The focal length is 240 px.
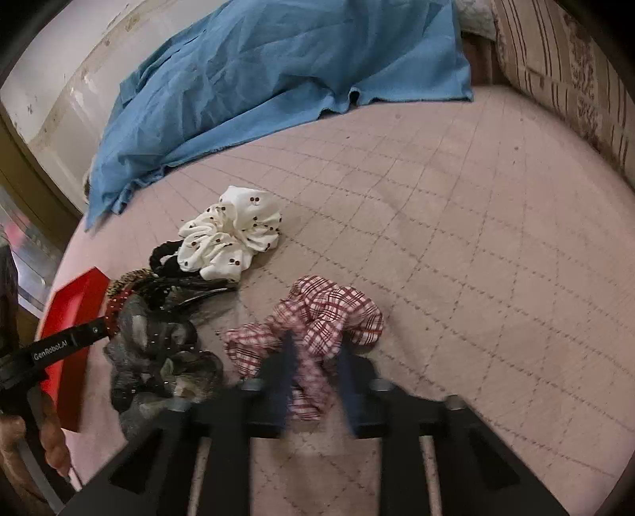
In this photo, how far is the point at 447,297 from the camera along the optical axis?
0.135 metres

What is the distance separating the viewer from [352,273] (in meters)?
0.167

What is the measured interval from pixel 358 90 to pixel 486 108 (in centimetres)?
21.5

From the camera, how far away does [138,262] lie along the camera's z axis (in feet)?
0.892

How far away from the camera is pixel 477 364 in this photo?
0.107 m

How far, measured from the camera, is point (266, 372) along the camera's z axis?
8.7 centimetres

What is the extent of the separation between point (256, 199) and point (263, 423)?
6.09 inches

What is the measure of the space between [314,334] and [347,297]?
27 mm

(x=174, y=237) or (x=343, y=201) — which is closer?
(x=343, y=201)

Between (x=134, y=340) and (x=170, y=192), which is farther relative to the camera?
(x=170, y=192)

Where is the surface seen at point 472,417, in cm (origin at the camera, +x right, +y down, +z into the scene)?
(5.0, 4.5, 5.5)

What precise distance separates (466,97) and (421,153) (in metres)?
0.228

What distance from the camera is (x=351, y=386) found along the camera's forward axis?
78mm

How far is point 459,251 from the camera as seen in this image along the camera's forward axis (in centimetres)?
14.8

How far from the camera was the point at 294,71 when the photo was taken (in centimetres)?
31.2

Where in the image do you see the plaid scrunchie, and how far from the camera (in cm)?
[313, 317], 12.9 cm

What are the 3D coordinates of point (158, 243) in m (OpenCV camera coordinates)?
(-0.207, -0.043, 0.277)

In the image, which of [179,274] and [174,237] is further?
[174,237]
